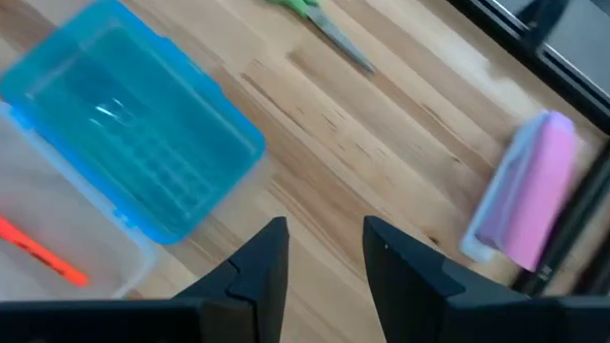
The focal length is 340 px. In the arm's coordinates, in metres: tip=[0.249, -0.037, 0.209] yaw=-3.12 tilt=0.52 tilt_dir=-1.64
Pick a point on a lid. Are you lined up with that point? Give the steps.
Lid: pixel (132, 156)
Going straight down, the gripper lands at: (298, 227)
Offset right in the image ~ -0.163 m
Offset up in the image ~ 0.069 m
Image right, in the arm's axes = (cos(yaw), sin(yaw)) = (cos(-3.12), sin(-3.12)) = (-1.000, -0.022)
Image up, in the arm's axes = (-sin(yaw), cos(yaw)) = (0.022, -1.000)
Move = offset right * image right + offset up * image up = -0.163 * (-1.000, -0.022) + 0.069 * (0.022, -1.000) = (0.165, -0.065) m
Goal = tip + move = (0.249, -0.037) + (0.165, -0.065) = (0.414, -0.102) m
Length of the move = sqrt(0.165**2 + (-0.065)**2) = 0.177 m
Lined up (within 0.02 m)? 0.177 >= 0.02, so no
